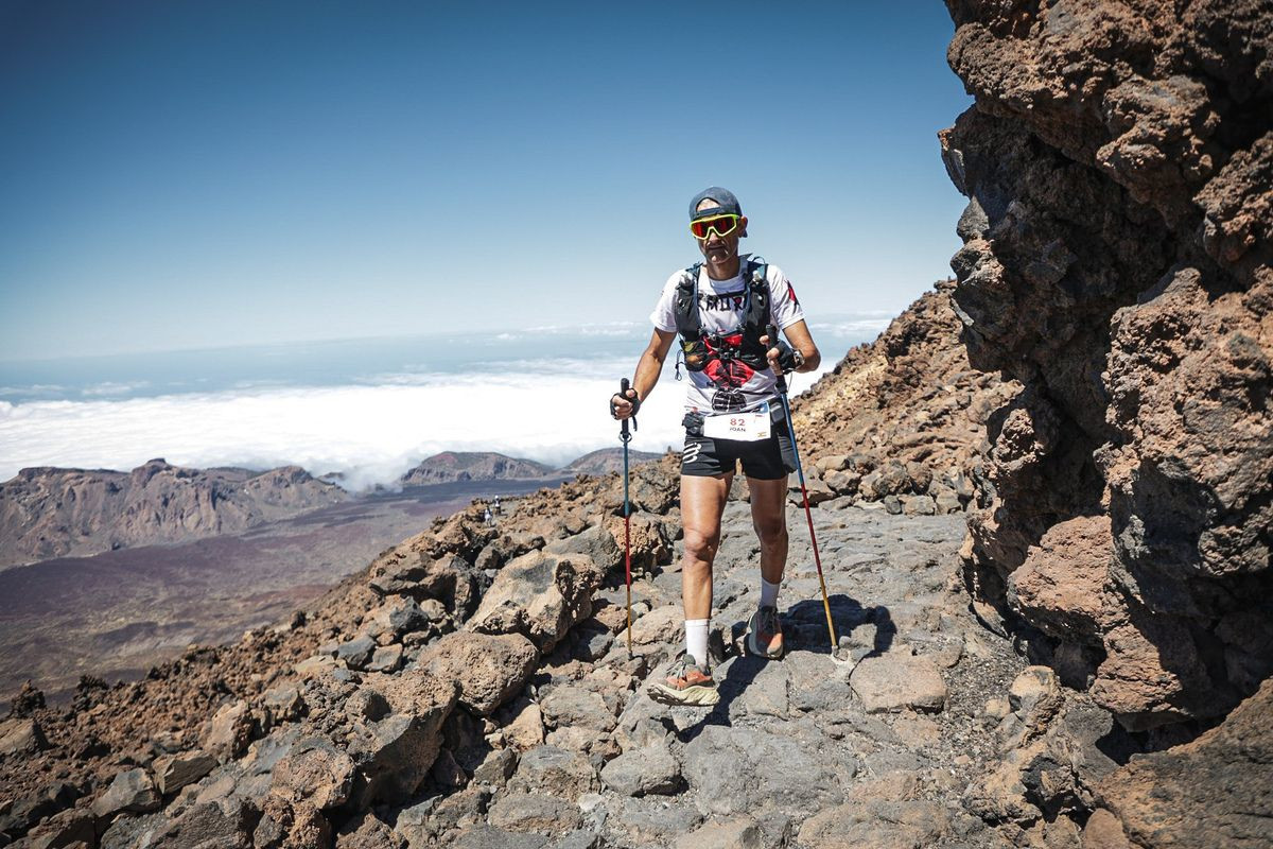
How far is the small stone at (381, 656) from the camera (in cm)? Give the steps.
Endpoints: (364, 668), (402, 645)
Real span ≈ 43.0 cm
Span in the image = sqrt((402 - 364)^2 + (668 - 645)^2) = 44 px
Focal length ≈ 700 px
Distance = focal length * real span / span in the image = 700 * 43.0 / 44 = 684.1 cm
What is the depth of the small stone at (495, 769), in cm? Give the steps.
Endpoints: (511, 748), (480, 784)
Real span ≈ 35.0 cm
Span in the image = sqrt((511 - 480)^2 + (784 - 748)^2) = 48 px
Distance = focal length * real span / span in the image = 700 * 35.0 / 48 = 510.4 cm
